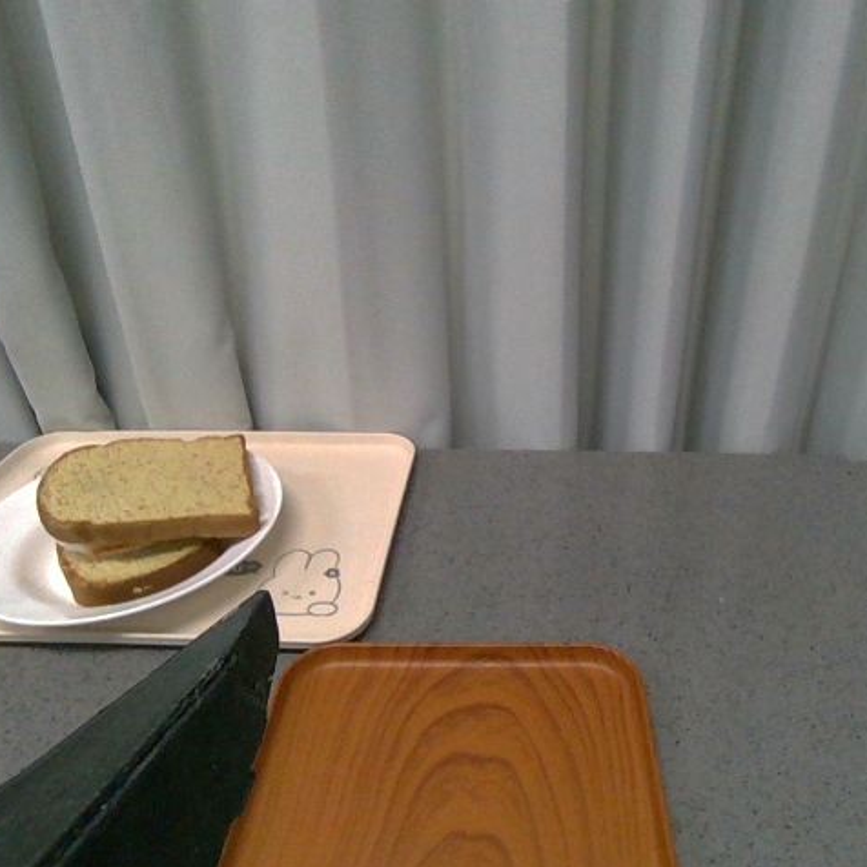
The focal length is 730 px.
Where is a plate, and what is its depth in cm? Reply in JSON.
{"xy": [10, 578], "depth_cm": 52.9}
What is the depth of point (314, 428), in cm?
69.8
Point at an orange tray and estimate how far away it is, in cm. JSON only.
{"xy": [438, 756], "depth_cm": 40.1}
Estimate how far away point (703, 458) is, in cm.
69.0
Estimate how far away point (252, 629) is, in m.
0.090
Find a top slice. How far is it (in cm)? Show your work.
Position in the image: (139, 490)
Endpoints: (36, 500), (252, 482)
Size in pixels = sqrt((252 - 36)**2 + (500 - 482)**2) = 217 px
Physical size ~ 14.1 cm
Depth = focal length * physical size / size in pixels = 730 * 14.1 / 217 = 47.4 cm
